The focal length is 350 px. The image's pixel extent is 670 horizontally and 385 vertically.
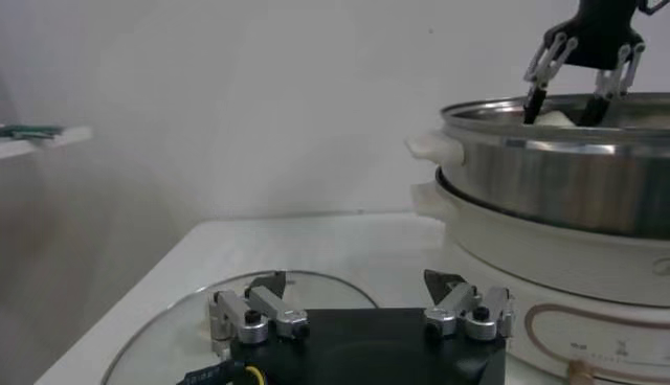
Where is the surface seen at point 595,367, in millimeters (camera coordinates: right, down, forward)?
(203, 136, 270)

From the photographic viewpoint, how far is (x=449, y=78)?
604mm

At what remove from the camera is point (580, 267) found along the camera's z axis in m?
0.254

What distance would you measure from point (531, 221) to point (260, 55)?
20.29 inches

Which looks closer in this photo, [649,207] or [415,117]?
[649,207]

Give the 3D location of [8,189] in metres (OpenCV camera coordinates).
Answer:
(-0.670, -0.012, 0.693)

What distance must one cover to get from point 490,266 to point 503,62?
0.434 meters

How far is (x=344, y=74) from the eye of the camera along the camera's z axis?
1.991 feet

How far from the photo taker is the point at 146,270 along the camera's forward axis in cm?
74.6

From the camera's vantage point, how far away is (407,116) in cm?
62.7

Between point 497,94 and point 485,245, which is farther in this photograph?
point 497,94

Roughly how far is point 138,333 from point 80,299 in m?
0.528

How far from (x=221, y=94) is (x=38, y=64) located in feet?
1.091

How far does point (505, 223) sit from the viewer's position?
28.0cm

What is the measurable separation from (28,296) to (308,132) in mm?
744

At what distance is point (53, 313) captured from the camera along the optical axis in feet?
2.577

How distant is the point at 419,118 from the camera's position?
628mm

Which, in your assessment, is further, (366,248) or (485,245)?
(366,248)

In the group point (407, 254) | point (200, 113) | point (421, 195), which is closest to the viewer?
point (421, 195)

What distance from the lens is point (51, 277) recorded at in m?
0.755

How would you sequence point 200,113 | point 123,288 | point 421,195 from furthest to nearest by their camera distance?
point 123,288 > point 200,113 > point 421,195

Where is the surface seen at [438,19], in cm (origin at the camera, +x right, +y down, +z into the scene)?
(16.7, -29.5, 57.2)

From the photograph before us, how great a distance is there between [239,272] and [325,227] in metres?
0.187
